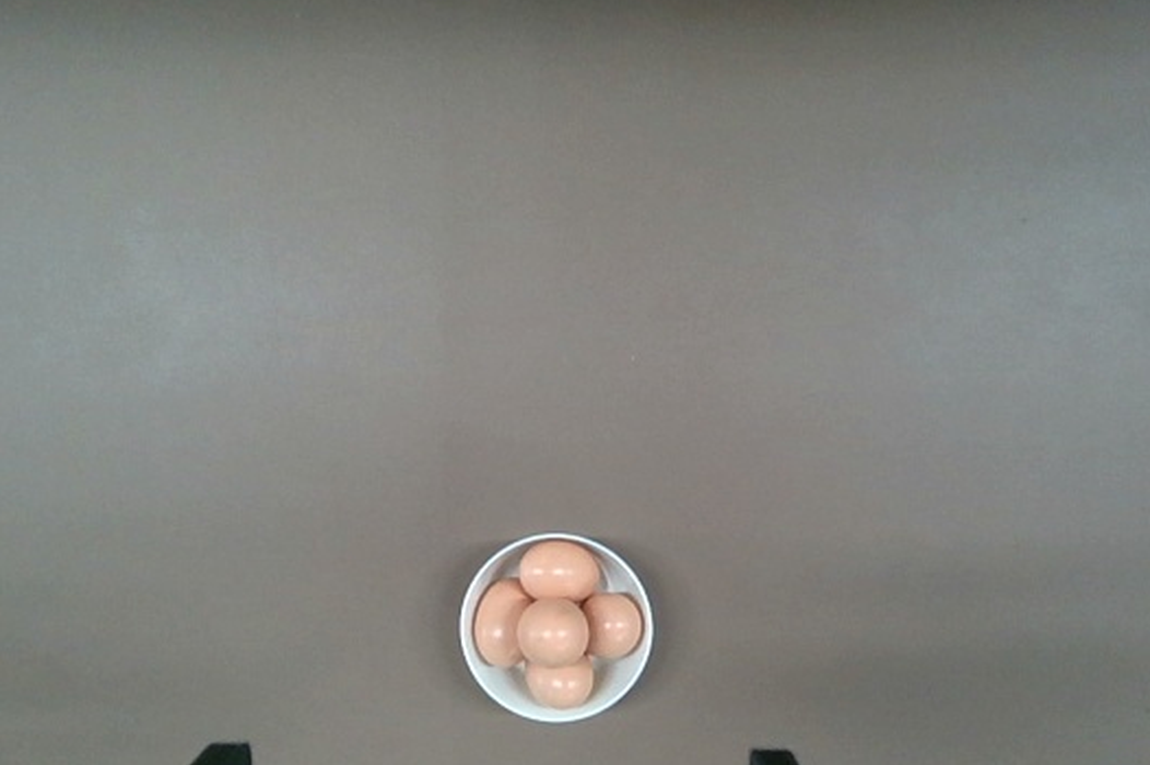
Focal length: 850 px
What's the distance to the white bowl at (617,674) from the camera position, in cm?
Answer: about 53.6 cm
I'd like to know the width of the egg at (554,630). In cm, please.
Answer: about 4.2 cm
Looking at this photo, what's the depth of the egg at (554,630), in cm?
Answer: about 50.7 cm
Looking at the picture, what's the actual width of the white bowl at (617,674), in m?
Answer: about 0.120 m
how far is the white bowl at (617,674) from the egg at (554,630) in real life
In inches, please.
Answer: about 2.4 in
